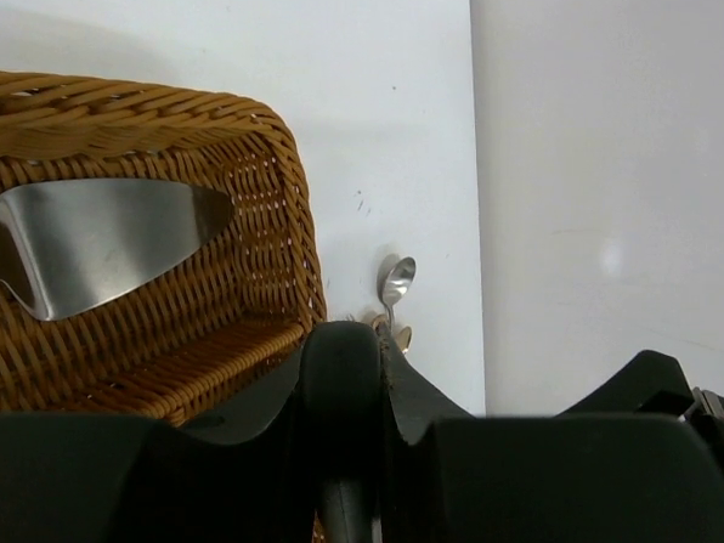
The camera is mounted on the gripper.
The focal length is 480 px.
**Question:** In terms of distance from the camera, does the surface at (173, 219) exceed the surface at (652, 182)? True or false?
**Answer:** false

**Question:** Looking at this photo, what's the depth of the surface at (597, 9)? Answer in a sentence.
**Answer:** By my estimate, the surface at (597, 9) is 55.5 centimetres from the camera.

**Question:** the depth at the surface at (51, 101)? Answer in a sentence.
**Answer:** The camera's distance to the surface at (51, 101) comes out to 16.2 centimetres.

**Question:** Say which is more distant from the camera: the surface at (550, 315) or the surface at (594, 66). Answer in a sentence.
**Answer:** In terms of distance to the camera, between the surface at (550, 315) and the surface at (594, 66) the larger belongs to the surface at (550, 315).

